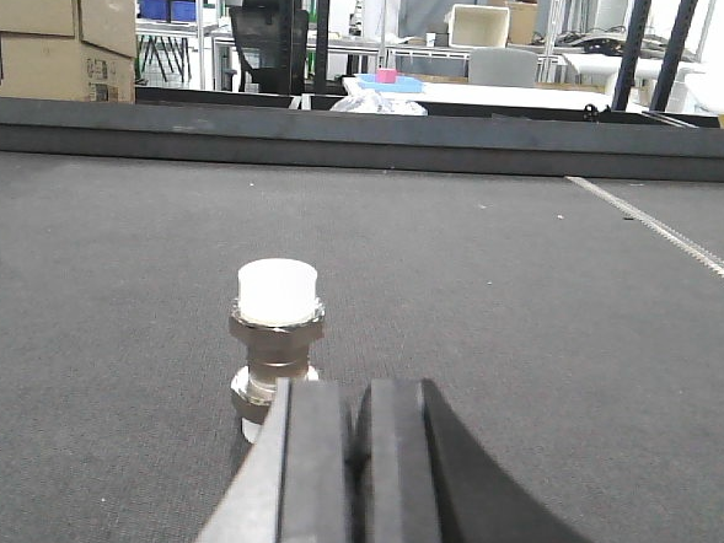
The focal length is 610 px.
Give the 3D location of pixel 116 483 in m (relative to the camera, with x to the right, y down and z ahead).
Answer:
(-0.123, 0.106, 0.307)

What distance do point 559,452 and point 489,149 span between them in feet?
2.29

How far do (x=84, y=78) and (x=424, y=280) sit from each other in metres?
0.66

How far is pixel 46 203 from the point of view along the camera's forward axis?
70.8 centimetres

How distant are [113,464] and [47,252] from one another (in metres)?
0.33

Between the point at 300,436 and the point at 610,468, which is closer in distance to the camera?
the point at 300,436

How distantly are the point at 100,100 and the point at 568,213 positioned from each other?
73.9cm

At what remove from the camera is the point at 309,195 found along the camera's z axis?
0.80 metres

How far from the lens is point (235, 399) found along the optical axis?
33.1 cm

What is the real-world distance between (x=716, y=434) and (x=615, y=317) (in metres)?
0.16

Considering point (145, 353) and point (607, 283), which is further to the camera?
point (607, 283)

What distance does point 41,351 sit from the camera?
0.42 metres

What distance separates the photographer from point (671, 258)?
650mm

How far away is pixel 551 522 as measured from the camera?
0.259 feet

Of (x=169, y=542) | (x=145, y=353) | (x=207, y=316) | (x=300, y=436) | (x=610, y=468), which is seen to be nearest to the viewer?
(x=300, y=436)

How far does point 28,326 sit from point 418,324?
29.1cm

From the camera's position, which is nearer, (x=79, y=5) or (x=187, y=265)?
(x=187, y=265)

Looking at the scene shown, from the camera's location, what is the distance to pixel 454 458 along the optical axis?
9.1cm

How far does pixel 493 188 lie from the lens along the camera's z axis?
88.2 centimetres

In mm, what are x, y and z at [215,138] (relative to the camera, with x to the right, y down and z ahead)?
(-230, -210, 953)

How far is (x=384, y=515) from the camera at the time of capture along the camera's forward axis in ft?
0.28

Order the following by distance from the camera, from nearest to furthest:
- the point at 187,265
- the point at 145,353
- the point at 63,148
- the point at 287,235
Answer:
the point at 145,353, the point at 187,265, the point at 287,235, the point at 63,148

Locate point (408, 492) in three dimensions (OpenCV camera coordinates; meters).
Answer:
(0.007, 0.032, 0.088)
